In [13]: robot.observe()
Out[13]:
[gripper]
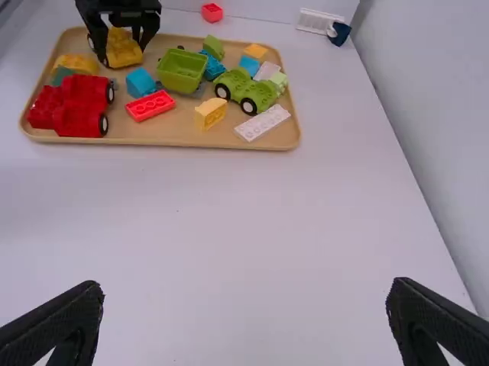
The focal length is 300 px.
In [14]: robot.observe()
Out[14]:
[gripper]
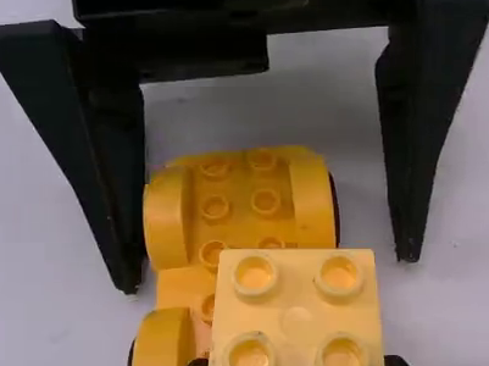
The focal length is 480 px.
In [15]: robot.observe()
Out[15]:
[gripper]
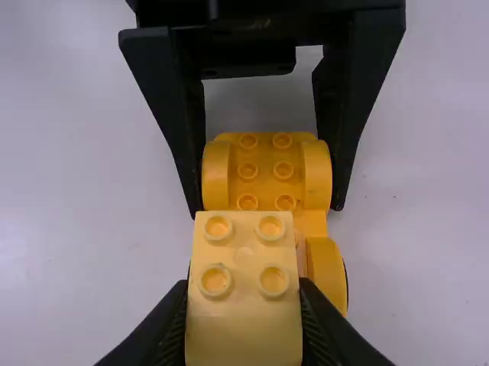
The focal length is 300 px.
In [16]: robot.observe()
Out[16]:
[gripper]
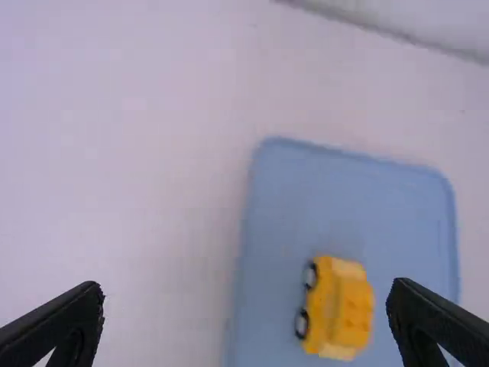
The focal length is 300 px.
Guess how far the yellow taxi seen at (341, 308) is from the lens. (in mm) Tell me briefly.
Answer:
Somewhere near 269 millimeters.
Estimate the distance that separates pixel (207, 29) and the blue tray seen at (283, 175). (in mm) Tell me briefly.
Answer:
~204 millimeters
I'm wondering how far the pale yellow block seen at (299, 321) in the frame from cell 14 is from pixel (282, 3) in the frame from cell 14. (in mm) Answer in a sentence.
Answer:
They're about 84 millimeters apart.
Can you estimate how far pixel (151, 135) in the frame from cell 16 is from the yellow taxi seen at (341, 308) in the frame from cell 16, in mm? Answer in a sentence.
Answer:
They're about 257 millimeters apart.
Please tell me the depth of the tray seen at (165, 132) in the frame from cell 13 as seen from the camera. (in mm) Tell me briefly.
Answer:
About 420 millimeters from the camera.
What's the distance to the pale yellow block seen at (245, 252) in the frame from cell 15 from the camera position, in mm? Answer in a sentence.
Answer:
It's about 90 millimeters away.
